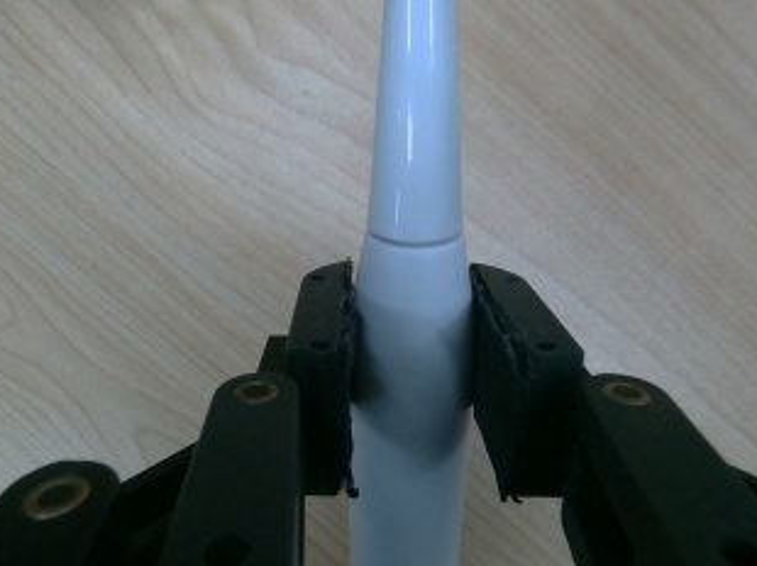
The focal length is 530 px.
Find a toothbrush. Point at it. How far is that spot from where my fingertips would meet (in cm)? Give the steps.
Where the fingertips would meet: pixel (404, 303), depth ≈ 11.2 cm
Toothbrush: pixel (411, 276), depth ≈ 8.2 cm
Forward = object depth − fingertip depth = 8.2 − 11.2 = -3.0 cm
Right of the fingertips ≈ -0.1 cm
Down from the fingertips ≈ -0.6 cm
Straight-line distance = √(forward² + right² + down²) = √((-3.0)² + (-0.1)² + (-0.6)²) = 3.1 cm
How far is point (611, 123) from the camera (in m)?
0.166
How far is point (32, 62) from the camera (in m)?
0.169
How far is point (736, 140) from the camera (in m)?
0.165
